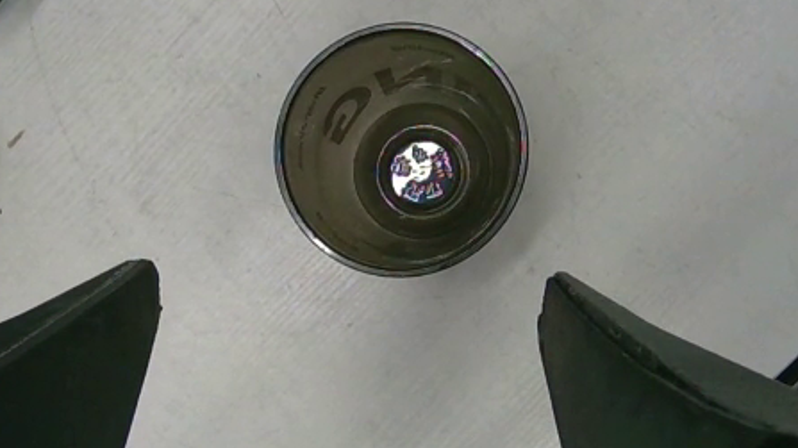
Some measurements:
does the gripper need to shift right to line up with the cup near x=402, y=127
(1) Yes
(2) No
1
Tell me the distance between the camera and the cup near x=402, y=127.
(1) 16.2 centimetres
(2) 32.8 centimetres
2
